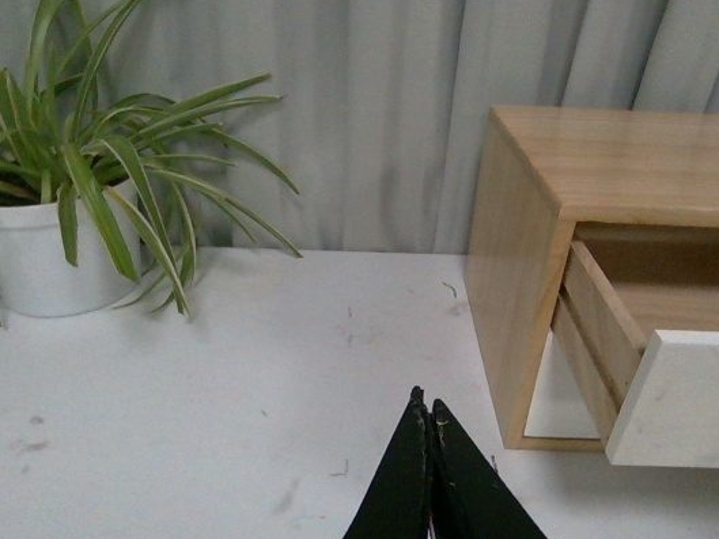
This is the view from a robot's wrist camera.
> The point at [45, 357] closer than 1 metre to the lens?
Yes
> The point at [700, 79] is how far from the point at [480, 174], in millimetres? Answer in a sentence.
The vector from the point at [480, 174] to the point at [700, 79] has a length of 242 millimetres.
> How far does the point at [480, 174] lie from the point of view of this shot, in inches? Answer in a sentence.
The estimated depth of the point at [480, 174] from the camera is 22.6 inches.
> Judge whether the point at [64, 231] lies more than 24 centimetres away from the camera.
Yes
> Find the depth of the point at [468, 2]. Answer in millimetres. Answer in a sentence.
The z-distance from the camera to the point at [468, 2] is 531 millimetres.
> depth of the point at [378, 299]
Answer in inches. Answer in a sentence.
The point at [378, 299] has a depth from the camera of 24.0 inches.
